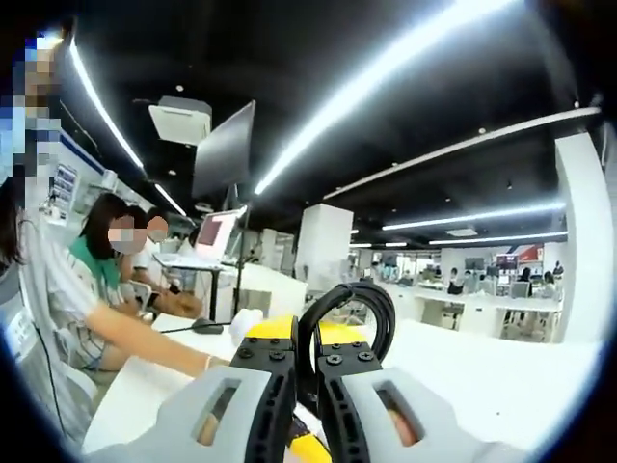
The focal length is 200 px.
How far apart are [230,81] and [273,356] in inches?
102.24

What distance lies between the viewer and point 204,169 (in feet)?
3.124

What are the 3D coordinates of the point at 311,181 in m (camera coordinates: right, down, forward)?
(0.100, -1.048, 4.311)

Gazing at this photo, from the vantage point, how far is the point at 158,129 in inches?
87.53

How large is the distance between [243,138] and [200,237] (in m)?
0.579

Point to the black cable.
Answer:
(349, 301)

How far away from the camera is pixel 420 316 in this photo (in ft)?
7.716

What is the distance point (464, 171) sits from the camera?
257.4 centimetres

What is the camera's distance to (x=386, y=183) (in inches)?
147.68

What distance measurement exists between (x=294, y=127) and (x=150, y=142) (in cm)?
289.9

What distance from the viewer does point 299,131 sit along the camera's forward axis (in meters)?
2.683

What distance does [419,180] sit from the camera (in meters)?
3.316

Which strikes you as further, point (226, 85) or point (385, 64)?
point (226, 85)

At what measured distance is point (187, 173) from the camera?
4126 millimetres

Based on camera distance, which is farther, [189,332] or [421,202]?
[421,202]

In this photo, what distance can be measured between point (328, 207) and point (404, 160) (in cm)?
252.4

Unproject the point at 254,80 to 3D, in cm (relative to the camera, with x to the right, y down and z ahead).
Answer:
(-59.7, -168.4, 177.8)

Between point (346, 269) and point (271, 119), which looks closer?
point (271, 119)
